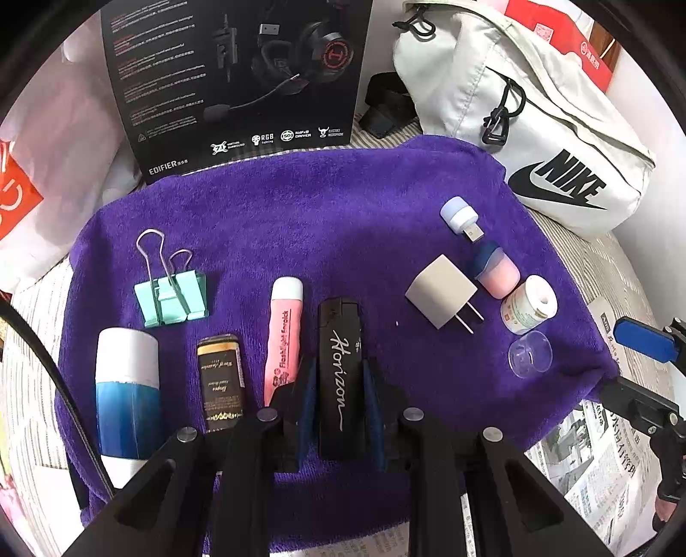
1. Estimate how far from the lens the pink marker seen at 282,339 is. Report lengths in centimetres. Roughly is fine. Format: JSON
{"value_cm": 12}
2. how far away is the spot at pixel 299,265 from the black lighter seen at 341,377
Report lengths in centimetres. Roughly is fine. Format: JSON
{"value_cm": 7}
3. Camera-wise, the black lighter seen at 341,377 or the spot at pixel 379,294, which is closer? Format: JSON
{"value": "black lighter seen at 341,377"}
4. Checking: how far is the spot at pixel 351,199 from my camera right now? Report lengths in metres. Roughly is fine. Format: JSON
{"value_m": 0.18}
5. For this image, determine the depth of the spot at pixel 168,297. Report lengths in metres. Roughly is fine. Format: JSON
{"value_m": 0.12}
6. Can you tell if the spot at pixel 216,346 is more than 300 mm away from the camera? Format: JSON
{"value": false}
